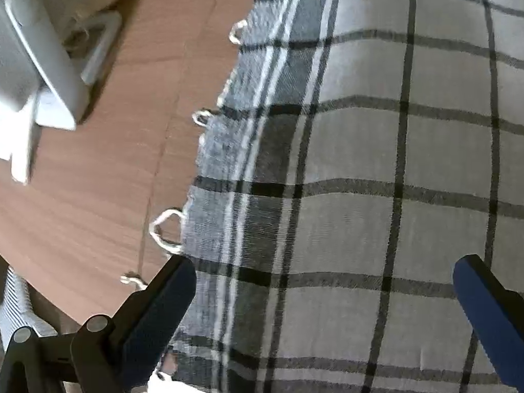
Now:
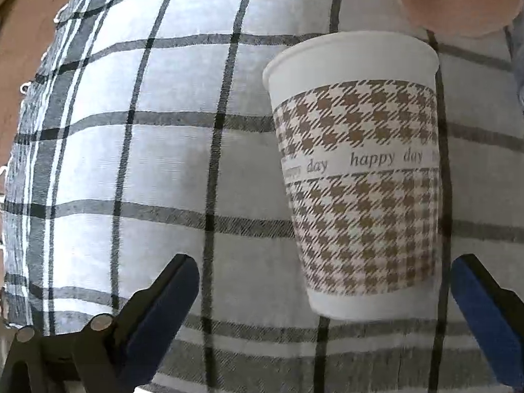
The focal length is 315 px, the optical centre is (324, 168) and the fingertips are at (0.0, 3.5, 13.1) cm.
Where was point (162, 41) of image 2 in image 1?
[420, 109]
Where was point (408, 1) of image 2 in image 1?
out of view
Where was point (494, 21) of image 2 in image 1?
out of view
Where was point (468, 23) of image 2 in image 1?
out of view
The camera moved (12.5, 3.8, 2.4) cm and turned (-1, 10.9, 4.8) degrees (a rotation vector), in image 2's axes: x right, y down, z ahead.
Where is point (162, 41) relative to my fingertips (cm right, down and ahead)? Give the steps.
In image 1: (420, 109)
Lens distortion: too large to triangulate
Estimated depth ≈ 17.3 cm
Right of the camera ≈ -10.5 cm
Down from the camera ≈ -8.2 cm
From the fingertips = (right, down, depth) - fingertips = (-10.5, -8.2, 17.3) - (0.0, 3.5, 13.1) = (-10.5, -11.7, 4.2) cm
Between the fingers? no
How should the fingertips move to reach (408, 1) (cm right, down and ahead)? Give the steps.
In image 1: out of view, so can't triangulate
Estimated depth ≈ 15.8 cm
Right of the camera ≈ 4.8 cm
Down from the camera ≈ -9.6 cm
From the fingertips = (right, down, depth) - fingertips = (4.8, -9.6, 15.8) - (0.0, 3.5, 13.1) = (4.8, -13.1, 2.7) cm
Between the fingers? no
